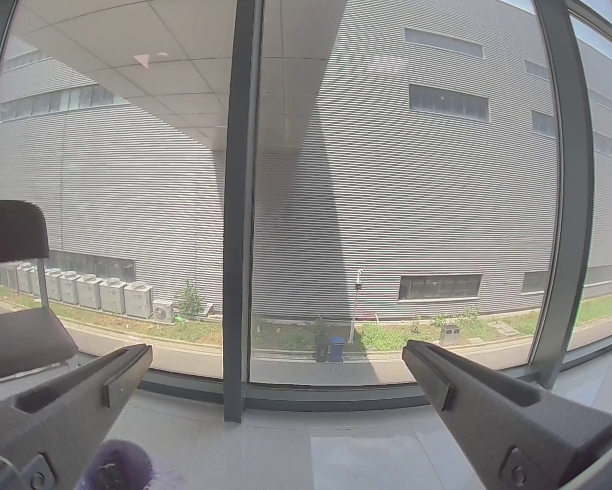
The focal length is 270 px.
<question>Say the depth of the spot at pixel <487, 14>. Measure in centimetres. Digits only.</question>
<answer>84.6</answer>
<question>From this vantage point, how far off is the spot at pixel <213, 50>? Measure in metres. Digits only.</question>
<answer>0.802</answer>
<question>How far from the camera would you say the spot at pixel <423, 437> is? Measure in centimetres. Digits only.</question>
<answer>87.1</answer>
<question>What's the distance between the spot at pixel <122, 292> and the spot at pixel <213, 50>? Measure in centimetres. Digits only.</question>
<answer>101.7</answer>
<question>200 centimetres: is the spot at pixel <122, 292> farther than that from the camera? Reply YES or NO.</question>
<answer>NO</answer>
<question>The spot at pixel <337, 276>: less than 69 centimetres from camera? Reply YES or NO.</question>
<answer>NO</answer>
